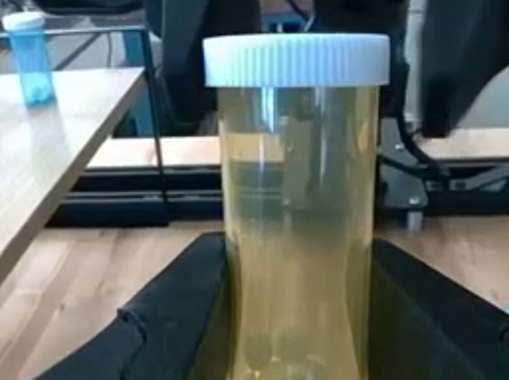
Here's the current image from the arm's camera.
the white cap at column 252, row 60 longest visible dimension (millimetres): 26
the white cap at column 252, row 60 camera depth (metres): 0.086
